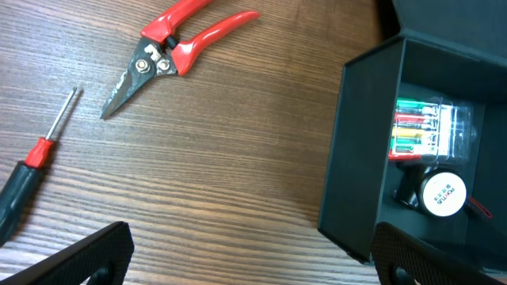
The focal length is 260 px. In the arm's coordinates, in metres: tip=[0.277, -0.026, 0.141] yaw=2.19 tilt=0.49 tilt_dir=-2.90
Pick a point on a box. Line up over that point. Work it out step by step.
Box: at (442, 59)
Spot straight below the gripper: (220, 177)
Gap right in the picture ≈ 0.185 m
Gap up in the picture ≈ 0.109 m
Picture right, in the arm's axes = (cos(yaw), sin(yaw)) = (cos(2.19), sin(2.19)) = (-0.580, 0.814)
Picture up, in the arm's axes = (-sin(yaw), cos(yaw)) = (-0.814, -0.580)
Move = gap right × picture right + gap up × picture up = 0.185 × (-0.580, 0.814) + 0.109 × (-0.814, -0.580) = (-0.196, 0.087) m
New position = tip + move = (0.277, -0.026) + (-0.196, 0.087) = (0.081, 0.061) m
Distance to move = √((-0.196)² + 0.087²) = 0.214 m
Already lined up (within 0.02 m)? 0.214 ≥ 0.02, so no
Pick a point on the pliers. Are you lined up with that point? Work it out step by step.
Pliers: at (154, 63)
Spot straight below the gripper: (220, 177)
Gap right in the picture ≈ -0.061 m
Gap up in the picture ≈ 0.102 m
Picture right, in the arm's axes = (cos(yaw), sin(yaw)) = (cos(2.19), sin(2.19)) = (-0.580, 0.814)
Picture up, in the arm's axes = (-sin(yaw), cos(yaw)) = (-0.814, -0.580)
Move = gap right × picture right + gap up × picture up = -0.061 × (-0.580, 0.814) + 0.102 × (-0.814, -0.580) = (-0.048, -0.109) m
New position = tip + move = (0.277, -0.026) + (-0.048, -0.109) = (0.229, -0.135) m
Distance to move = √((-0.048)² + (-0.109)²) = 0.119 m
Lined up (within 0.02 m)? 0.119 ≥ 0.02, so no
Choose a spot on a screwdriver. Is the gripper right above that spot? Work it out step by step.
Screwdriver: at (21, 183)
Spot straight below the gripper: (220, 177)
Gap right in the picture ≈ -0.160 m
Gap up in the picture ≈ 0.000 m
Picture right, in the arm's axes = (cos(yaw), sin(yaw)) = (cos(2.19), sin(2.19)) = (-0.580, 0.814)
Picture up, in the arm's axes = (-sin(yaw), cos(yaw)) = (-0.814, -0.580)
Move = gap right × picture right + gap up × picture up = -0.160 × (-0.580, 0.814) + 0.000 × (-0.814, -0.580) = (0.093, -0.130) m
New position = tip + move = (0.277, -0.026) + (0.093, -0.130) = (0.370, -0.156) m
Distance to move = √(0.093² + (-0.130)²) = 0.160 m
Lined up (within 0.02 m)? 0.160 ≥ 0.02, so no
